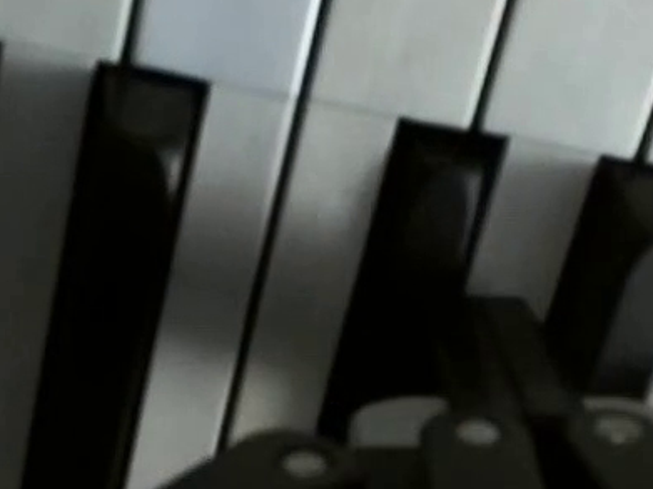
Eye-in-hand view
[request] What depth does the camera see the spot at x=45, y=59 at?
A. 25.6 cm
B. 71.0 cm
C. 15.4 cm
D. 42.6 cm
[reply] C
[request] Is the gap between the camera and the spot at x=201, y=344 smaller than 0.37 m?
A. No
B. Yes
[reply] B
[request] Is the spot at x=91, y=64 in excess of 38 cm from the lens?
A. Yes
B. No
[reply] B
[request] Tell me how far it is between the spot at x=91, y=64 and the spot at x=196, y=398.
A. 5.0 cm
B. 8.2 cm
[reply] A
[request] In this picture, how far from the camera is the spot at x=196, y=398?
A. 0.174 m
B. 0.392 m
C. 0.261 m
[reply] A
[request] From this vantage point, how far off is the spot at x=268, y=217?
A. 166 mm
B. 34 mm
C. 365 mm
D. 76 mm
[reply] A
